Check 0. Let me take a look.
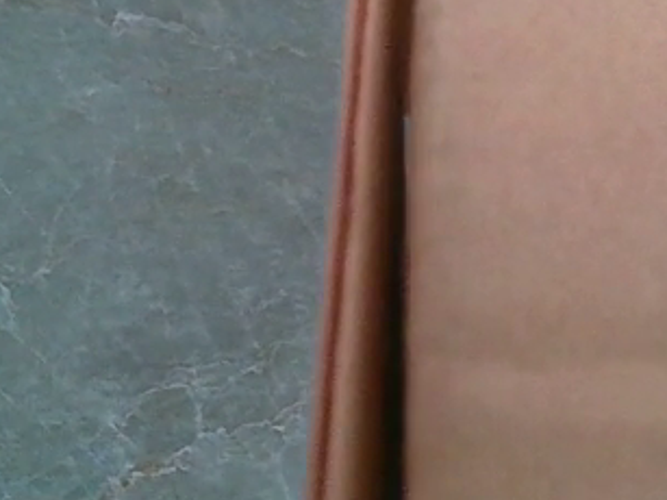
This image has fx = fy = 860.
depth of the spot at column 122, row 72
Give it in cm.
29.9
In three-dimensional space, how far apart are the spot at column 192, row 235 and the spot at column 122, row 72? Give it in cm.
6.3
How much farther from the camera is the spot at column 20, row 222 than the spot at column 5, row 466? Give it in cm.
3.4
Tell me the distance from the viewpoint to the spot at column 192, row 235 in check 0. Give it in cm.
28.6
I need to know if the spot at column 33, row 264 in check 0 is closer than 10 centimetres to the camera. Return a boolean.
False
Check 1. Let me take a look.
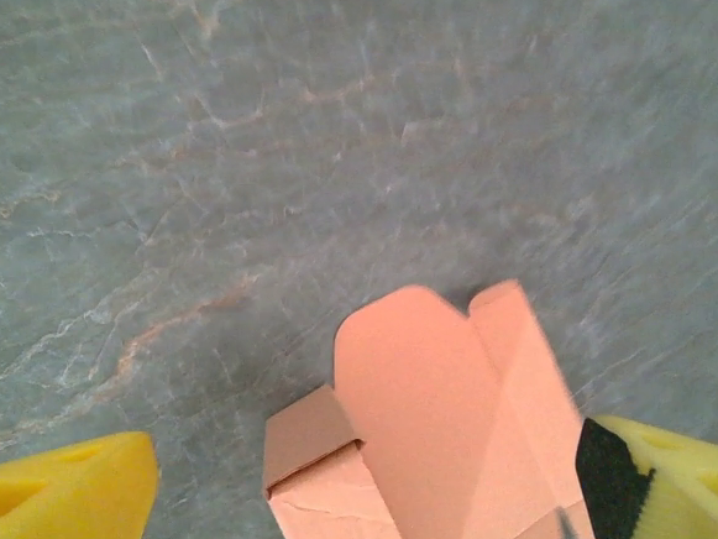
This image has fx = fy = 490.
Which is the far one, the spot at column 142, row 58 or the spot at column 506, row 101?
spot at column 506, row 101
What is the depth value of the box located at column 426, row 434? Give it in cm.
30.4
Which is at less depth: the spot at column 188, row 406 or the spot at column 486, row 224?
spot at column 188, row 406
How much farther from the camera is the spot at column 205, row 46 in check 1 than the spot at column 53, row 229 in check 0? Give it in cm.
3.9
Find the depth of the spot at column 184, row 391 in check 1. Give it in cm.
26.9
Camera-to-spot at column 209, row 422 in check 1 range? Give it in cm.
27.1
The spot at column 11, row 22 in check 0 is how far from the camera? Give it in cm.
27.5
